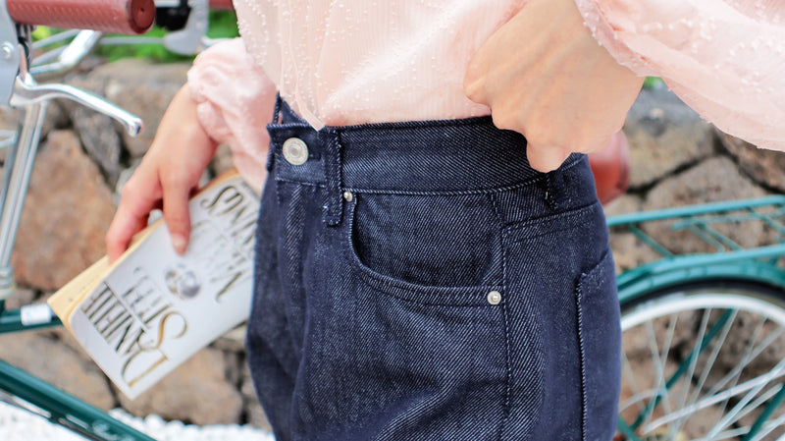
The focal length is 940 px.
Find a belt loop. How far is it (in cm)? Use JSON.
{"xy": [333, 176], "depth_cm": 59.6}
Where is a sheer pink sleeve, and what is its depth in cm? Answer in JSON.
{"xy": [235, 105], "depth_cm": 69.9}
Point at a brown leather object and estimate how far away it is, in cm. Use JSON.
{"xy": [611, 169], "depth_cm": 81.7}
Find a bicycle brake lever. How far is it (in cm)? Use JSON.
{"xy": [72, 93], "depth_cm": 71.4}
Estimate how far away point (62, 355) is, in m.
1.591
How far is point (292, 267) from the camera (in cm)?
63.4
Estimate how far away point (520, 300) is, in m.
0.562
